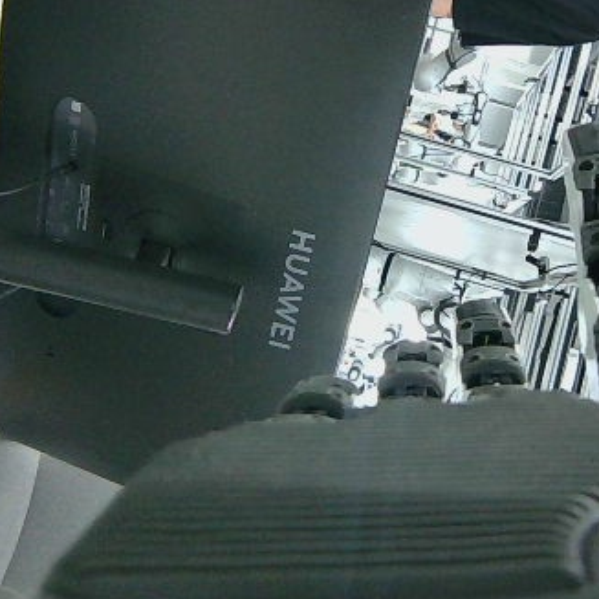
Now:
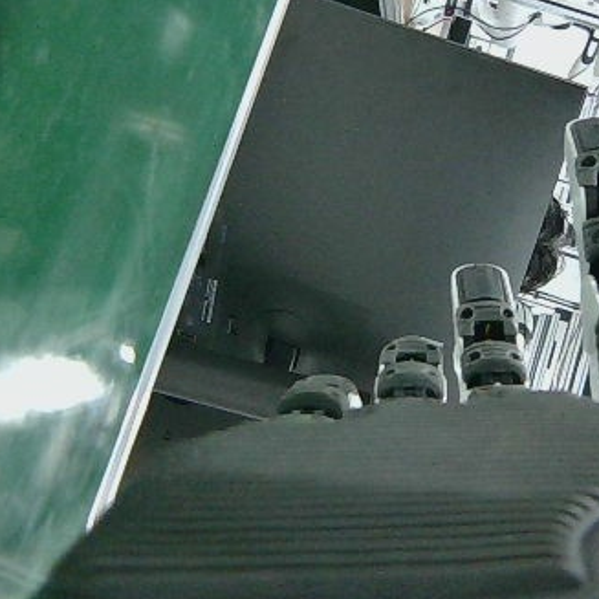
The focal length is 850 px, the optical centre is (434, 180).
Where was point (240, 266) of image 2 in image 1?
[111, 167]
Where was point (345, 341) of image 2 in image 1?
[220, 239]
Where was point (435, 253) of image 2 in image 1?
[301, 143]
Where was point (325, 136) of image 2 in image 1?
[187, 27]
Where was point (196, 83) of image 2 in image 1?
out of view
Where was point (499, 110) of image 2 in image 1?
out of view
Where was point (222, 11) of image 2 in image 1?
out of view
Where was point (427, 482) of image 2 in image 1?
on the gripper
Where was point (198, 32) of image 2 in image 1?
out of view
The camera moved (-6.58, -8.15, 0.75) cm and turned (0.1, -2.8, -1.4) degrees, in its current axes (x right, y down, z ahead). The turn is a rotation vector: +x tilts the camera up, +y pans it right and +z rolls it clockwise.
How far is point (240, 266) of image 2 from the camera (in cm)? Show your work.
In image 1: (111, 167)
Lens distortion: small
With the camera's turn undone = (111, 167) rotated by (-0.1, 2.8, 1.4) degrees = (158, 161)
Disparity in y = 161 - 266 = -105 px
Pixels from centre = 161 - 180 = -19 px
Depth = (focal length × move down - pixels from centre × move ahead) / disparity = (850 × (-8.15) - (-19) × 0.75) / (-105) = (-6927.5 - (-14.25)) / (-105) = -6913.25 / (-105) = 65.8 cm
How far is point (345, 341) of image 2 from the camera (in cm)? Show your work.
In image 1: (220, 239)
Lens distortion: small
With the camera's turn undone = (220, 239) rotated by (-0.1, 2.8, 1.4) degrees = (262, 235)
Disparity in y = 235 - 341 = -106 px
Pixels from centre = 235 - 180 = 55 px
Depth = (focal length × move down - pixels from centre × move ahead) / disparity = (850 × (-8.15) - 55 × 0.75) / (-106) = (-6927.5 - 41.25) / (-106) = -6968.75 / (-106) = 65.7 cm
